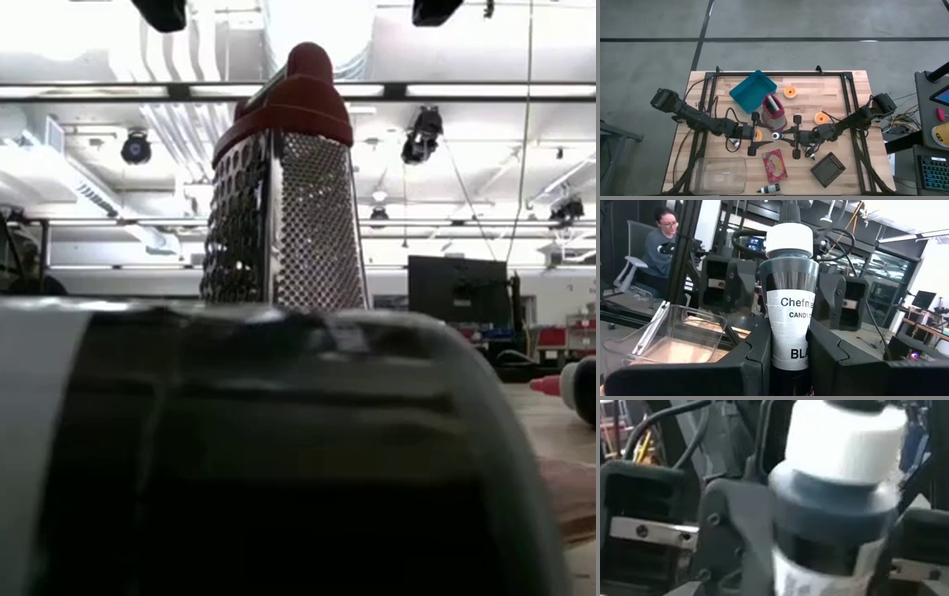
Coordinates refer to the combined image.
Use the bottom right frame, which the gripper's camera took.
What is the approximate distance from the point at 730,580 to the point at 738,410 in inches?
5.31

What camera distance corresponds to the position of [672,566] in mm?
208

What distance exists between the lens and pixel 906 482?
575 mm

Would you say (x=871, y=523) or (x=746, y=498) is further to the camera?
(x=746, y=498)

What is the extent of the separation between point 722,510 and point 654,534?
4.0 cm

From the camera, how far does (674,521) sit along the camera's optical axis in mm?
206

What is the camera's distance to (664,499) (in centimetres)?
20.5

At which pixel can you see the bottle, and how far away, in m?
[818,531], 0.101 m

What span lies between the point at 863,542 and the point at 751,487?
0.289 feet

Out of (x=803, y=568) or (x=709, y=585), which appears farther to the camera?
(x=709, y=585)

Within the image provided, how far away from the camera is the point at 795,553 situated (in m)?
0.10

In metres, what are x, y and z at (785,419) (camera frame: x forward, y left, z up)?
(0.217, -0.005, 0.039)

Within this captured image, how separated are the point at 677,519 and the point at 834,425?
12.7 cm

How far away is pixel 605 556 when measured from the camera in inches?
7.86

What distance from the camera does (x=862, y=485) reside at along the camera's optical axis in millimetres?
101

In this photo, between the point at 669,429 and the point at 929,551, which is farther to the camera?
the point at 669,429

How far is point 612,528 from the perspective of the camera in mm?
198

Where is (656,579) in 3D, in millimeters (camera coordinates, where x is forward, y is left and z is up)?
(206, 57, -40)
